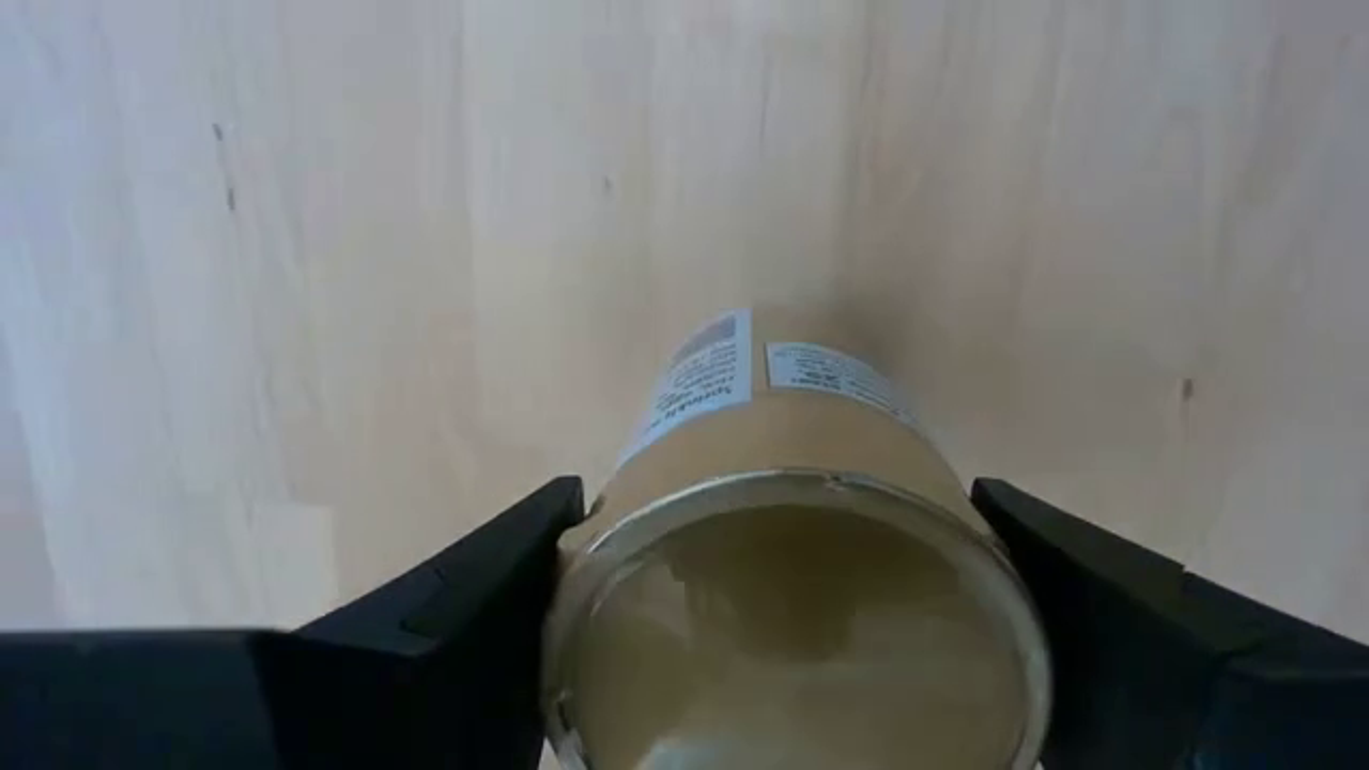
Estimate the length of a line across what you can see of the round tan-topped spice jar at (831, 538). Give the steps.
Real span ≈ 4.9 cm
Endpoints: (561, 538), (995, 538)
Span in the image = 995 - 561 = 434 px
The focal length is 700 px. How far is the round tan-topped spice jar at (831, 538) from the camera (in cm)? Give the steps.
Distance from the camera = focal length * real span / span in the image = 700 * 4.9 / 434 = 7.9 cm
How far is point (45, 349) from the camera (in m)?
0.193
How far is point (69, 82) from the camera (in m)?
0.174
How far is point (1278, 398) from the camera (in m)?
0.170
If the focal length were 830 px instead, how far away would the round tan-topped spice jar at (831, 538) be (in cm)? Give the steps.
Distance from the camera = focal length * real span / span in the image = 830 * 4.9 / 434 = 9.4 cm
